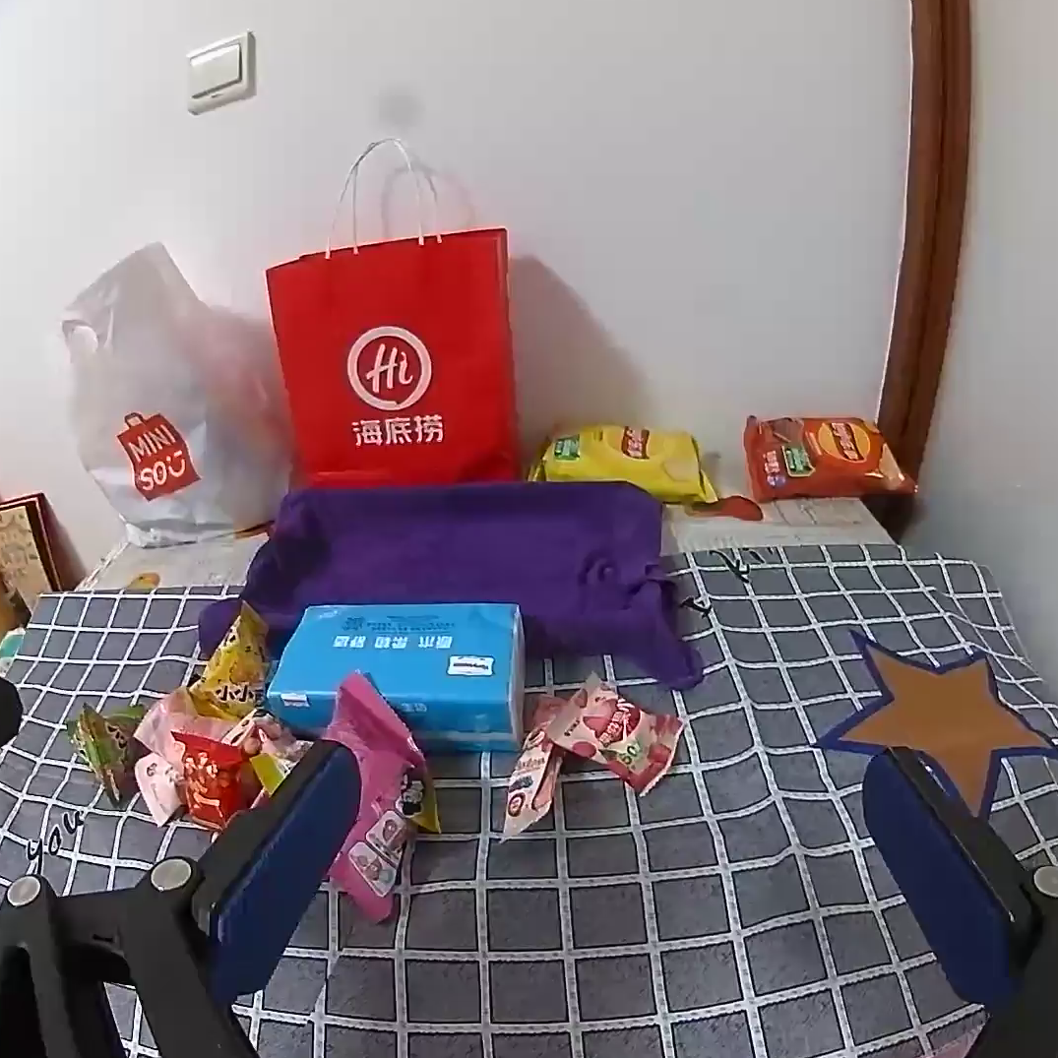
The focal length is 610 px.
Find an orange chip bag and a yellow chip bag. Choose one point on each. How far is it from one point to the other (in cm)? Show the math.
Orange chip bag: pixel (793, 455), depth ≈ 65.1 cm
Yellow chip bag: pixel (661, 464), depth ≈ 62.9 cm
Offset across the image ≈ 15.3 cm
Depth offset = 65.1 - 62.9 = 2.2 cm
Total distance = sqrt(offset across the image^2 + depth offset^2) = sqrt(15.3^2 + 2.2^2) = 15.5 cm
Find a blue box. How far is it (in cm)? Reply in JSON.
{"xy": [449, 663], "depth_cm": 34.9}
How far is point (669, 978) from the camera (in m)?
0.25
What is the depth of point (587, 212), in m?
0.56
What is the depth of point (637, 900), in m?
0.28
